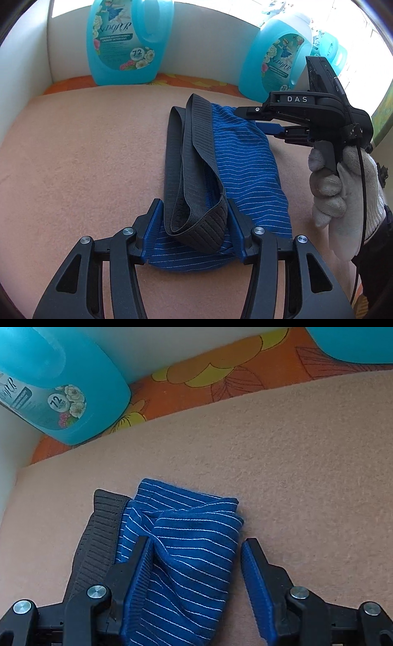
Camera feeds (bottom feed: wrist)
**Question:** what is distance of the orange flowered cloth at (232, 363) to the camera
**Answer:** About 203 millimetres.

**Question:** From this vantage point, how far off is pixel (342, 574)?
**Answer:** I'd say 93 millimetres.

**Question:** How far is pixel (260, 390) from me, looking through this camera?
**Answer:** Somewhere near 171 millimetres.

